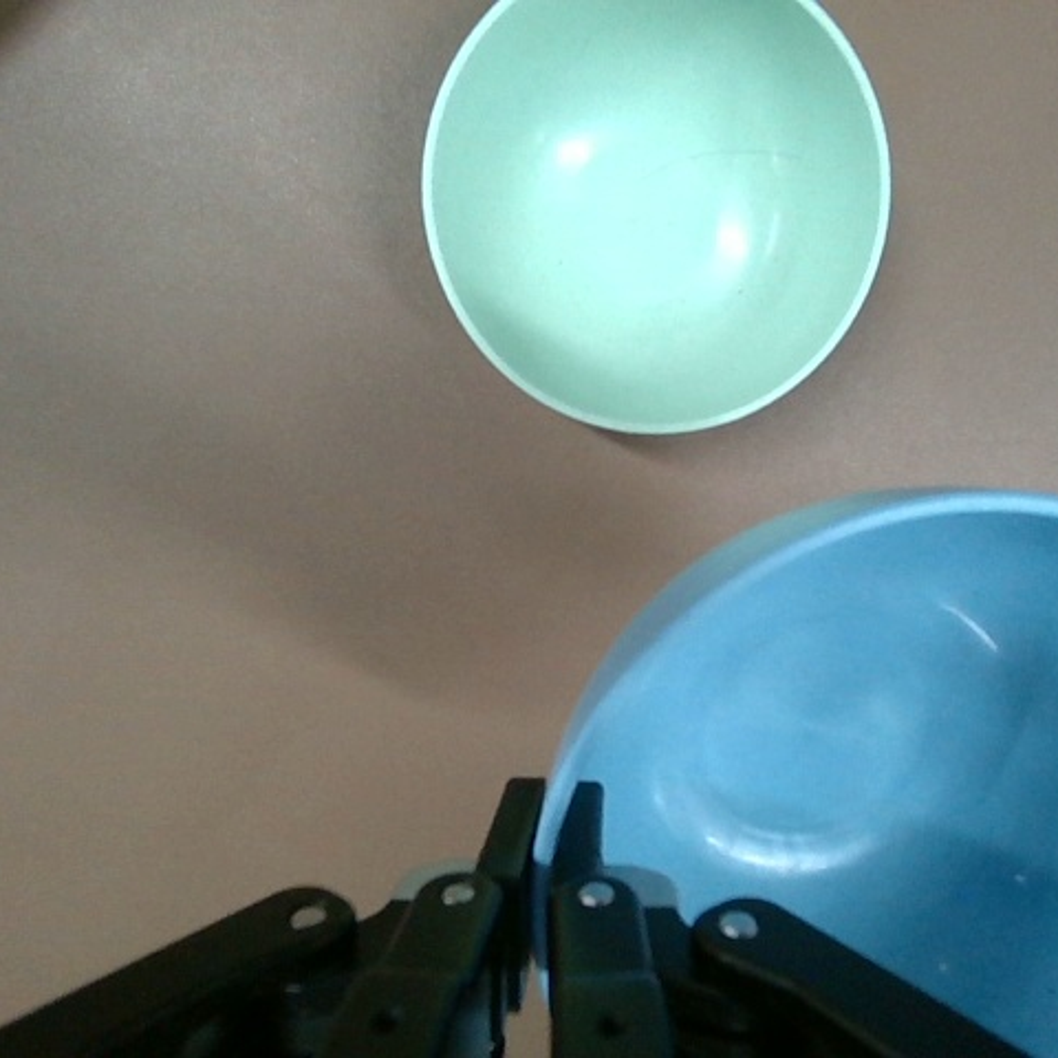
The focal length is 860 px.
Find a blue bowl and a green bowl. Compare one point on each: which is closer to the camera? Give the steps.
Blue bowl: at (981, 728), depth ≈ 19.3 cm
Green bowl: at (657, 175), depth ≈ 28.8 cm
Comparison: 19.3 < 28.8
Answer: blue bowl
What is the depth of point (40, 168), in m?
0.283
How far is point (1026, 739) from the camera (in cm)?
19.0
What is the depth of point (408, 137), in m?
0.289
